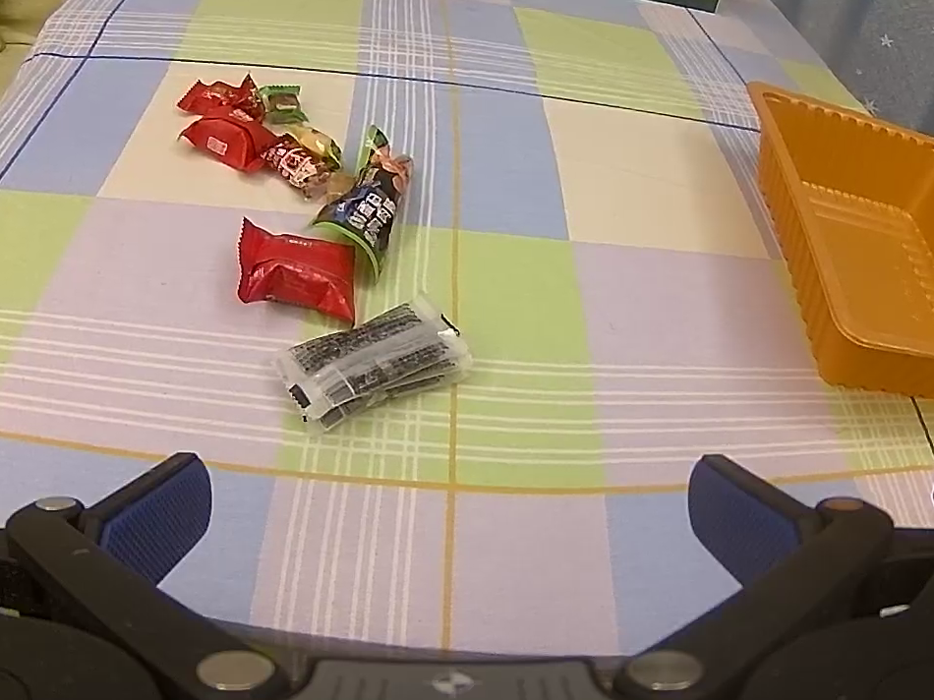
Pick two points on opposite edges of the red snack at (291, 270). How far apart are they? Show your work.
Physical span ≈ 6.0 cm
Opposite edges: (239, 259), (352, 283)
Span in pixels = √((352 - 239)² + (283 - 259)²) = 116 px
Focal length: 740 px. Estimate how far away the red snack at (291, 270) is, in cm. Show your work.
Distance = focal length · physical span / span in pixels = 740 · 6.0 / 116 = 38.3 cm
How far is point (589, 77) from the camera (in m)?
0.618
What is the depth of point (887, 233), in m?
0.529
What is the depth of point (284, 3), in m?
0.640
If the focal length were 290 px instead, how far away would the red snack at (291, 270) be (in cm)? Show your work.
Distance = focal length · physical span / span in pixels = 290 · 6.0 / 116 = 15.0 cm
